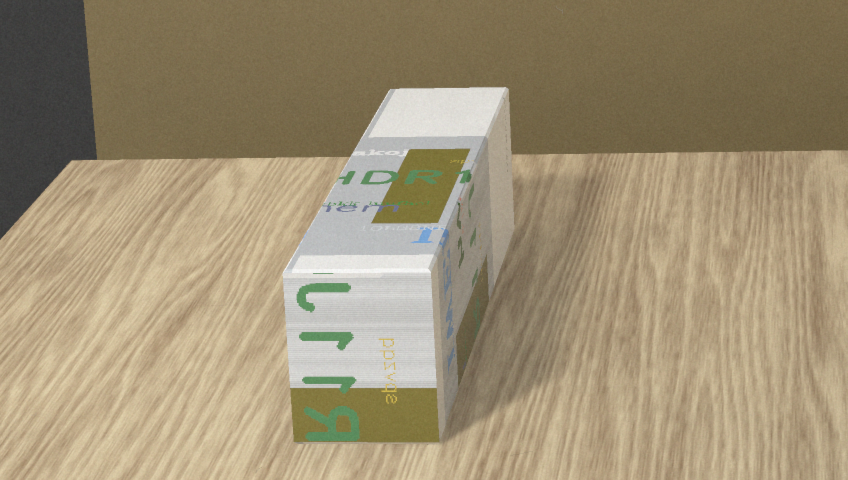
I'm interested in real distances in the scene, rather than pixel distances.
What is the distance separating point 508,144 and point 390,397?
17.9 cm

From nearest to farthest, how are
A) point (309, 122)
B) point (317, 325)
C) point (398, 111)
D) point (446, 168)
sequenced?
point (317, 325) < point (446, 168) < point (398, 111) < point (309, 122)

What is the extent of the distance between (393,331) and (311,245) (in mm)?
35

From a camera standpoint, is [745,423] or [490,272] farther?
[490,272]

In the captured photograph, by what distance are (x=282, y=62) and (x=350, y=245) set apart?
0.345 meters

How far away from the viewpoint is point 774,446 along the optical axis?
2.328ft

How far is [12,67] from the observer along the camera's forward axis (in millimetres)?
4505

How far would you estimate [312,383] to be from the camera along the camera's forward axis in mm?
721

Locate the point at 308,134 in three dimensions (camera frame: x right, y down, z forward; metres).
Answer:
(-0.044, -0.040, 1.073)

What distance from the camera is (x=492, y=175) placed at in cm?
83.8

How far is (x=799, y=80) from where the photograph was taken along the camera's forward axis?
1.043 m

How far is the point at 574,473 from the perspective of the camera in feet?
2.293

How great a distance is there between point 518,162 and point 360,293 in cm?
26.7

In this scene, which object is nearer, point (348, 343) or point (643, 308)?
point (348, 343)

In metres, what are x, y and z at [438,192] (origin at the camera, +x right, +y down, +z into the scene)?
(0.004, -0.013, 0.773)

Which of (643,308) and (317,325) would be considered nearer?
(317,325)

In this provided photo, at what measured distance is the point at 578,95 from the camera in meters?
1.056

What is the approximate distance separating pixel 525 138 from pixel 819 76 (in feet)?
0.365

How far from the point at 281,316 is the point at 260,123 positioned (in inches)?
10.16

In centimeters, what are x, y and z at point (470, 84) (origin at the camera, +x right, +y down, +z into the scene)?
(1.7, -5.8, 105.9)

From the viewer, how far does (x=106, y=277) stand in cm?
87.0

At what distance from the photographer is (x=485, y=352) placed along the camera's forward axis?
0.787 meters

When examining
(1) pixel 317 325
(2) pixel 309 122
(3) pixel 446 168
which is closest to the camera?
(1) pixel 317 325
